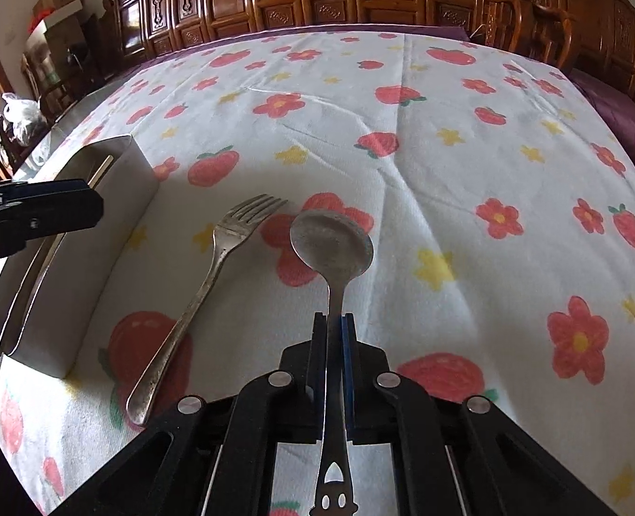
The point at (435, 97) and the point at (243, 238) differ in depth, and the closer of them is the point at (243, 238).
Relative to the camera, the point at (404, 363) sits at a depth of 5.1 inches.
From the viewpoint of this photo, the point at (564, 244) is 5.7 inches away.
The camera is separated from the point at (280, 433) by 2.7 inches.
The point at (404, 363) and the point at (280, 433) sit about 3.2 inches from each other.
